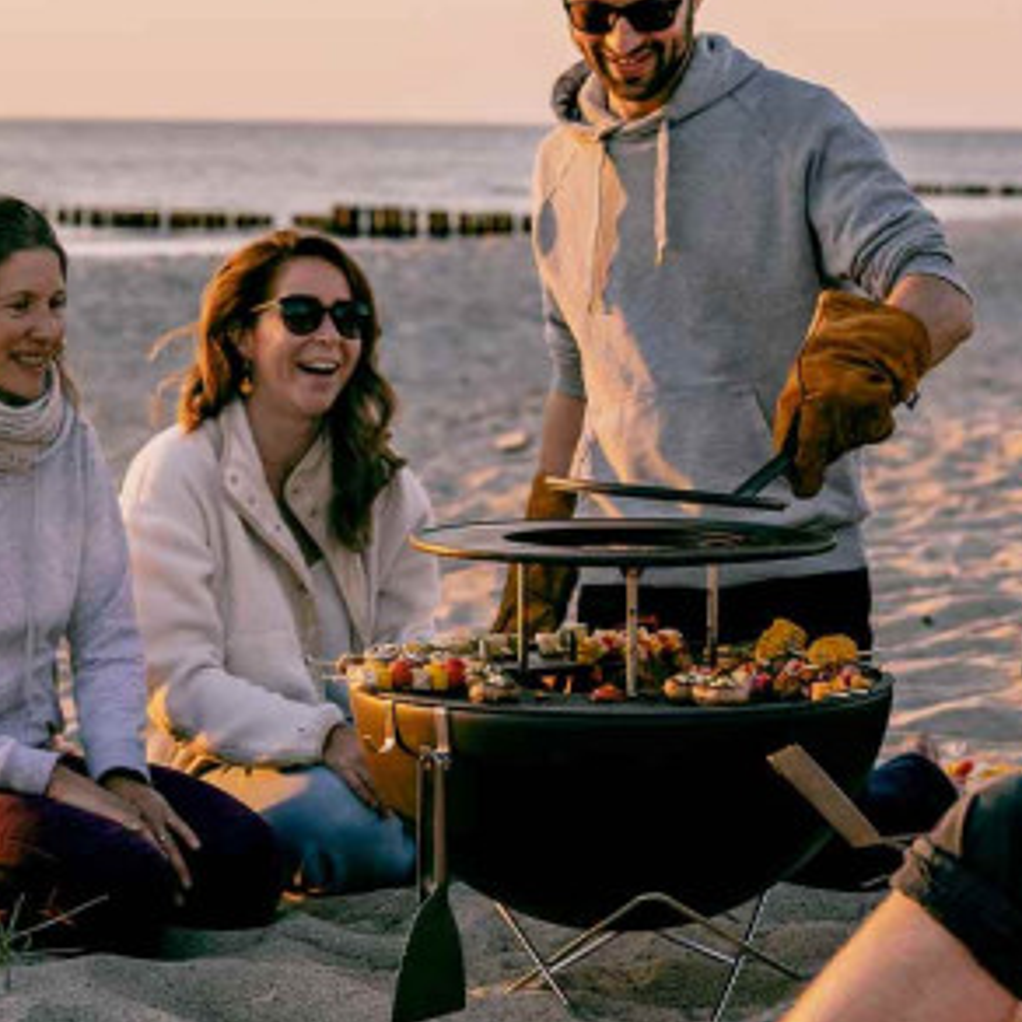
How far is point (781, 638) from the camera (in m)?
4.348
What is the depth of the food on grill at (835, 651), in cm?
424.6
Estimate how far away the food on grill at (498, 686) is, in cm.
404.7
